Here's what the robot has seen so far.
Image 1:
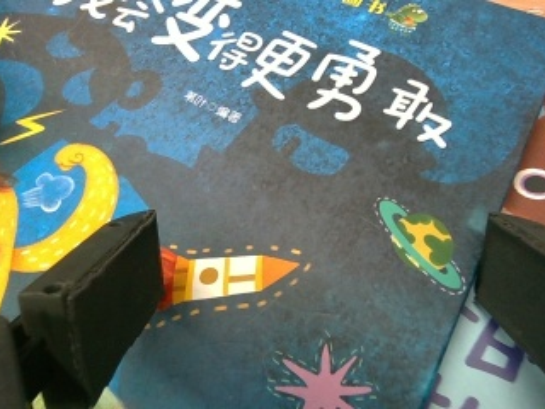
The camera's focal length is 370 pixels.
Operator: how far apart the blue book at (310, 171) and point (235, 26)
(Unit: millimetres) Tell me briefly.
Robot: roughly 69 millimeters
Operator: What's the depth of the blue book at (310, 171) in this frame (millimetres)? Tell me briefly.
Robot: The camera is 101 millimeters from the blue book at (310, 171).
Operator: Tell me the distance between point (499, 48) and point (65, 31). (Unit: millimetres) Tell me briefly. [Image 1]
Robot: Roughly 155 millimeters.
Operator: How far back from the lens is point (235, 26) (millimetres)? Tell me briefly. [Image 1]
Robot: Around 134 millimeters.
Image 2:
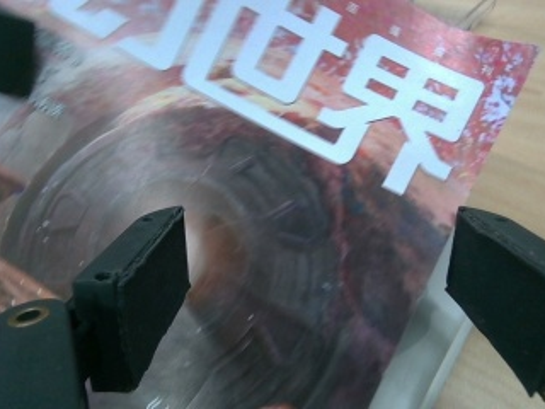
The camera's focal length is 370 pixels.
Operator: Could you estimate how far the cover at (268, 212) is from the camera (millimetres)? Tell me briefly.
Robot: Roughly 129 millimeters from the viewpoint.
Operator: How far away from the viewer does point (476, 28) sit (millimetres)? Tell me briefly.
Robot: 301 millimeters from the camera.
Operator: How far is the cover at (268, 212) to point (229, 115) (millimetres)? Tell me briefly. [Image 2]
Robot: Somewhere around 37 millimeters.
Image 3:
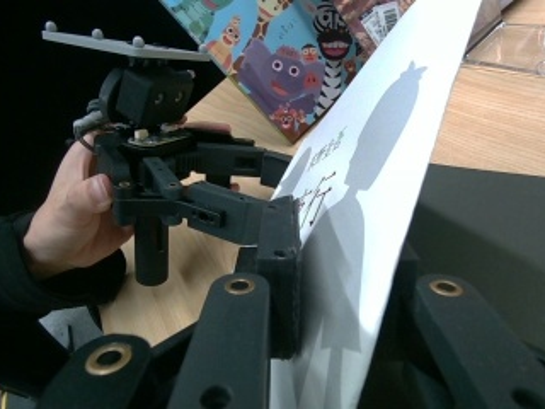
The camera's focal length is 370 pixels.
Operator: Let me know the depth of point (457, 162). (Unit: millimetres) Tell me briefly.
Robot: It's about 231 millimeters away.
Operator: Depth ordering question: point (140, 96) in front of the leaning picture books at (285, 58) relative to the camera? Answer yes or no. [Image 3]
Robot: Yes
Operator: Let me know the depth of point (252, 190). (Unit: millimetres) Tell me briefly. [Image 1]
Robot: It's about 101 millimeters away.
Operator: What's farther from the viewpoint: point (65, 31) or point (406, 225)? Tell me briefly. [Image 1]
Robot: Looks like point (65, 31).
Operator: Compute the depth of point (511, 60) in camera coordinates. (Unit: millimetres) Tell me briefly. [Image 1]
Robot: 111 millimeters, roughly.
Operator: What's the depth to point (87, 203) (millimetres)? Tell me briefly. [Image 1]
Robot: Depth: 105 millimeters.
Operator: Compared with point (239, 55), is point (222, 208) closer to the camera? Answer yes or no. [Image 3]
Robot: Yes
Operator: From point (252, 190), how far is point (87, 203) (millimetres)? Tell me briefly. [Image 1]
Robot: My estimate is 47 millimeters.
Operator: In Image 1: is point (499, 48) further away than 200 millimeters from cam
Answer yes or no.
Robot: No
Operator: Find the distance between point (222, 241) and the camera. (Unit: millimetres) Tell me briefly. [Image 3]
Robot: Depth: 309 millimeters.
